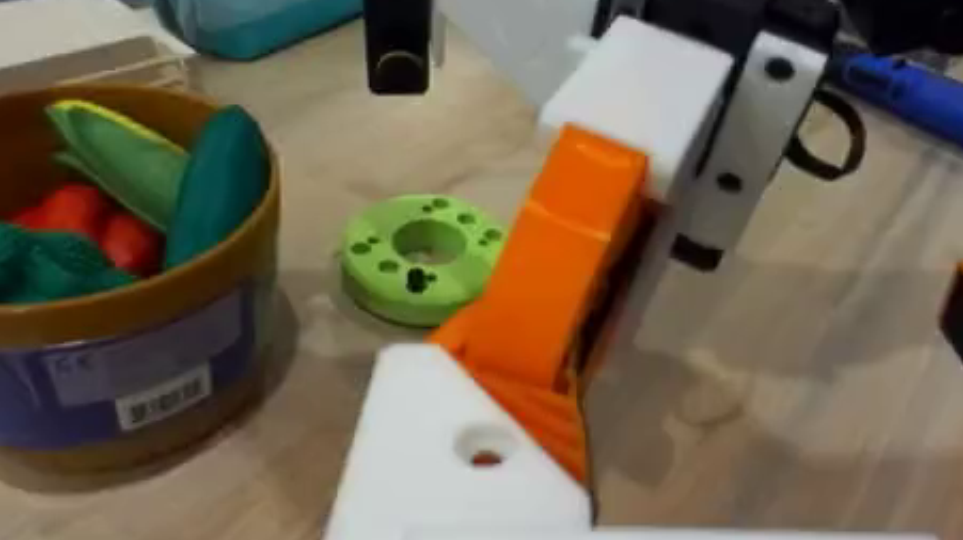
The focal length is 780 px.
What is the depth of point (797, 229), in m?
0.505
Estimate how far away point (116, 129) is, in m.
0.308
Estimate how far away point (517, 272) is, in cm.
13.7
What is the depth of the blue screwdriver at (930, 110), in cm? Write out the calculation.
Actual size ≈ 4.9 cm
Edges: (921, 131), (946, 75)
Apparent size = √((946 − 921)² + (131 − 75)²) = 61 px
Depth = focal length × actual size / apparent size = 780 × 4.9 / 61 = 62.7 cm
